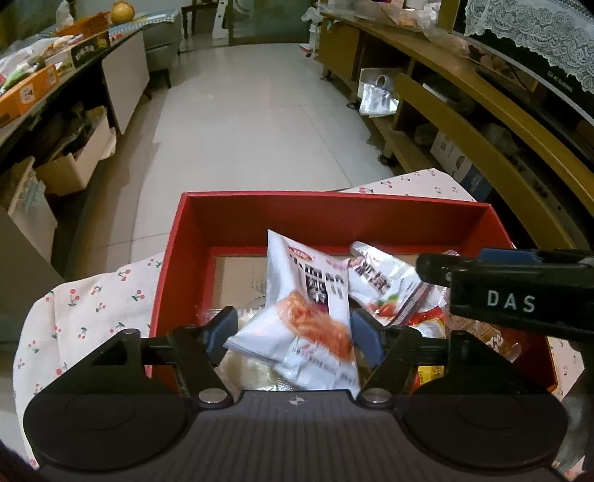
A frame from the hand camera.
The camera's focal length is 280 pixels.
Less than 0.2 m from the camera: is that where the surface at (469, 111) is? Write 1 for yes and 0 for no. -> 0
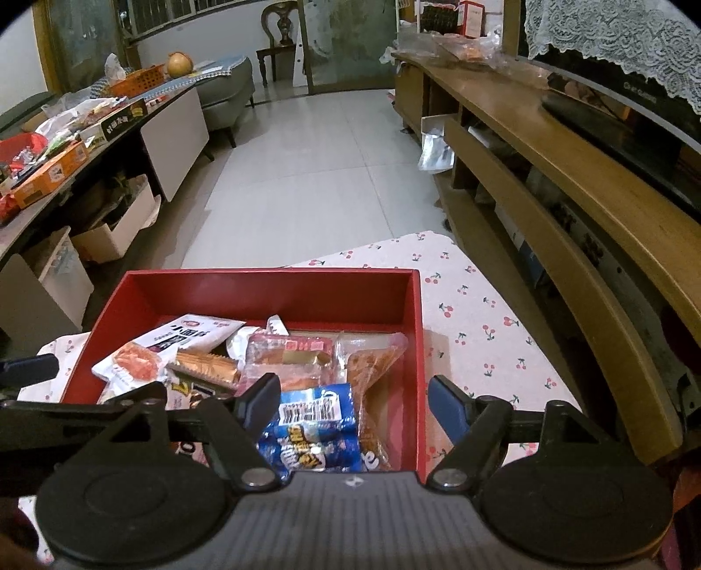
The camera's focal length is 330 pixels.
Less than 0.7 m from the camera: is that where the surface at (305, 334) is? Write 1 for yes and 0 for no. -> 1
